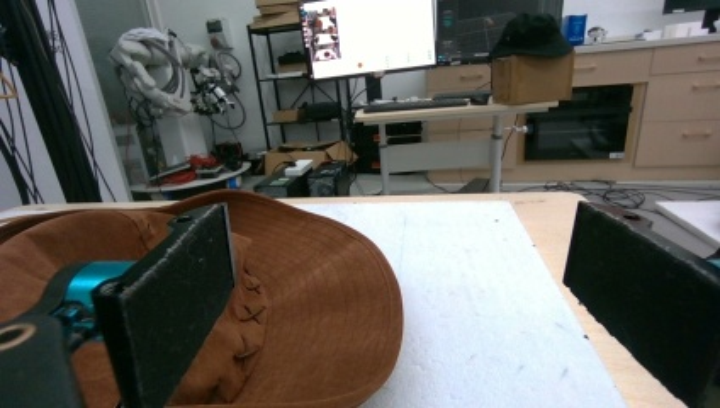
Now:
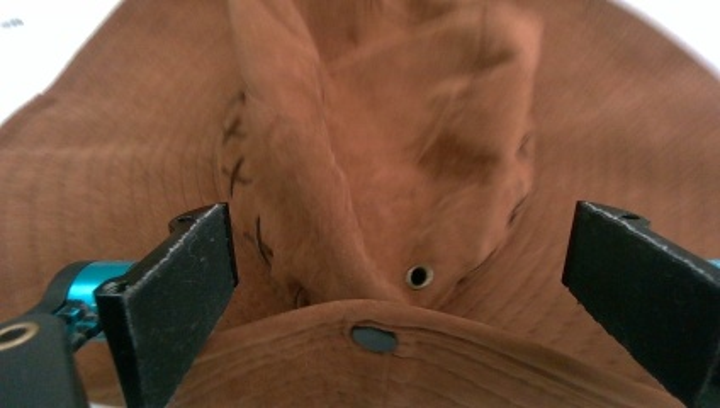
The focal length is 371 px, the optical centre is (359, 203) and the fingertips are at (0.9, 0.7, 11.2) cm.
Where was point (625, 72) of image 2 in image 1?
[323, 255]
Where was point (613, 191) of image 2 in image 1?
[318, 320]
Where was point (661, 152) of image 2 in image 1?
[343, 285]
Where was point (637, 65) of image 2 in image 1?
[330, 250]
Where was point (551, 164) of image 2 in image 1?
[277, 322]
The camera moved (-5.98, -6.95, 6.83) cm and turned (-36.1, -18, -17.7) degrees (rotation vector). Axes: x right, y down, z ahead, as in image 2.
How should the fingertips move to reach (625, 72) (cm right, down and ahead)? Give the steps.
Match in image 1: (323, 255)
Lens distortion: small
With the camera's turn undone = (323, 255) rotated by (36.1, 18, 17.7) degrees = (471, 10)
Parallax in x = 471 - 625 = -154 px
Pixels from centre = 471 - 359 = 112 px
Depth = (focal length * move right - pixels from centre * move ahead) / parallax = (371 * (-5.98) - 112 * 6.83) / (-154) = (-2218.58 - 764.96) / (-154) = -2983.54 / (-154) = 19.4 cm
Right of the camera: about 14.1 cm
Down from the camera: about -7.0 cm
From the fingertips = (right, down, depth) - fingertips = (14.1, -7.0, 19.4) - (0.9, 0.7, 11.2) = (13.2, -7.7, 8.2) cm
Would closing now pinch that exact spot? no
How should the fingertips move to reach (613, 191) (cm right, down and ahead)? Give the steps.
Match in image 1: (318, 320)
Lens distortion: small
With the camera's turn undone = (318, 320) rotated by (36.1, 18, 17.7) degrees = (442, 81)
Parallax in x = 442 - 613 = -171 px
Pixels from centre = 442 - 359 = 83 px
Depth = (focal length * move right - pixels from centre * move ahead) / parallax = (371 * (-5.98) - 83 * 6.83) / (-171) = (-2218.58 - 566.89) / (-171) = -2785.47 / (-171) = 16.3 cm
Right of the camera = (x - centre x) * depth / focal length = (613 - 359) * 16.3 / 371 = 11.2 cm
Down from the camera = (y - centre y) * depth / focal length = (191 - 203) * 16.3 / 371 = -0.5 cm
From the fingertips = (right, down, depth) - fingertips = (11.2, -0.5, 16.3) - (0.9, 0.7, 11.2) = (10.3, -1.2, 5.1) cm
Would closing now pinch that exact spot? no
